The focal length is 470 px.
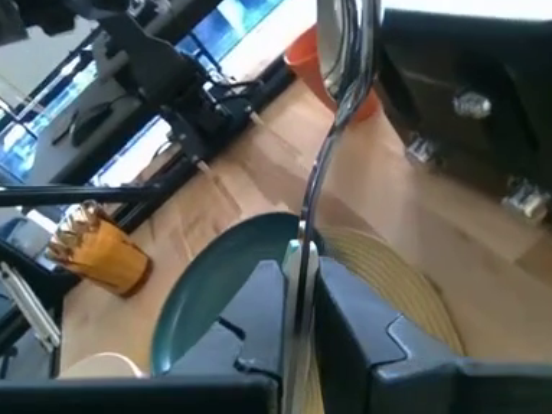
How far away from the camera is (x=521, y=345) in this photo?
0.931 feet

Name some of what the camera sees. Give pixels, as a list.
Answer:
- small metal spoon (336, 71)

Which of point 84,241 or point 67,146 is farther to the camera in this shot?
point 67,146

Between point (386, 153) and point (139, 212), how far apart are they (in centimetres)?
41.0

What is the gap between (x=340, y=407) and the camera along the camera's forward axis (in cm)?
7.3

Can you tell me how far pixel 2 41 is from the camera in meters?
0.28

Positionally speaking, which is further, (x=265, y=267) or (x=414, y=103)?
(x=414, y=103)

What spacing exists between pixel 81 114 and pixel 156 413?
1208 mm

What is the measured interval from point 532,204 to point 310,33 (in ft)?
1.05

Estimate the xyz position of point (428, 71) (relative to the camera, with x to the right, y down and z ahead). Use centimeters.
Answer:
(9.2, -8.2, 28.6)

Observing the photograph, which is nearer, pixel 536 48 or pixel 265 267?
pixel 265 267

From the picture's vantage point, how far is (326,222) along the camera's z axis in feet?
1.52

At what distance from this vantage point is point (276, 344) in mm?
68

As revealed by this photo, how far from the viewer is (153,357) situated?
0.43 metres

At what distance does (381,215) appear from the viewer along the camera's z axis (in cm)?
42.3

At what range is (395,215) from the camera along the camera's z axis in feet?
1.36

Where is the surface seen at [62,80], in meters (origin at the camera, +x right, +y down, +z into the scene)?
(-1.412, -0.840, 3.019)

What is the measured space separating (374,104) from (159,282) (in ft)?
1.09
